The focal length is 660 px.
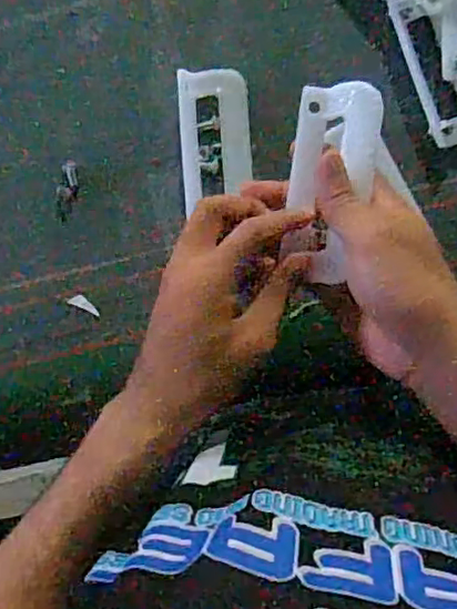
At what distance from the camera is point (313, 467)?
15.00 inches

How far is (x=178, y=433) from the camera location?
383mm

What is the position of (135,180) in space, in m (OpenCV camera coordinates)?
(-0.076, -0.102, 0.537)

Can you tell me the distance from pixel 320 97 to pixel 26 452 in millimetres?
362

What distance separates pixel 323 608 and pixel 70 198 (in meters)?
0.374

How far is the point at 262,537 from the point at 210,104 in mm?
345

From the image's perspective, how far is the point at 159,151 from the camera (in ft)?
1.761

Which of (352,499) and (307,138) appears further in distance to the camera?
(307,138)

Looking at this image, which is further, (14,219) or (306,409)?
(14,219)

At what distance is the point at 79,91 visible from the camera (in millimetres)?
535

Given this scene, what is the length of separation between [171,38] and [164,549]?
40.1 centimetres

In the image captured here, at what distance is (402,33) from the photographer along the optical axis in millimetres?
511

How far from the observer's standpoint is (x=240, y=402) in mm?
393

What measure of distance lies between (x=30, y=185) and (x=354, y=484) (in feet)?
1.127

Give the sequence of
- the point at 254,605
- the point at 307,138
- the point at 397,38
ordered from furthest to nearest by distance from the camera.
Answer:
the point at 397,38 > the point at 307,138 > the point at 254,605

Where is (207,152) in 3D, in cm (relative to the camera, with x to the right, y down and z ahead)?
(-1.7, -12.2, 52.5)

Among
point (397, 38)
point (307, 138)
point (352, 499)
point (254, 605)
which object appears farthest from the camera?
point (397, 38)

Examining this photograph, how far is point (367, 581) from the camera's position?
292mm

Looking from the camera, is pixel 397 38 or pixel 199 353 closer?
pixel 199 353

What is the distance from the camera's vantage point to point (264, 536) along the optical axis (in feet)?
1.004

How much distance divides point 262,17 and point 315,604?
437mm

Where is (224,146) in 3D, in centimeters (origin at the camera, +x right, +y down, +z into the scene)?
(-0.3, -12.6, 52.7)

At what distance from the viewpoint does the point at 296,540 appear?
0.309 metres
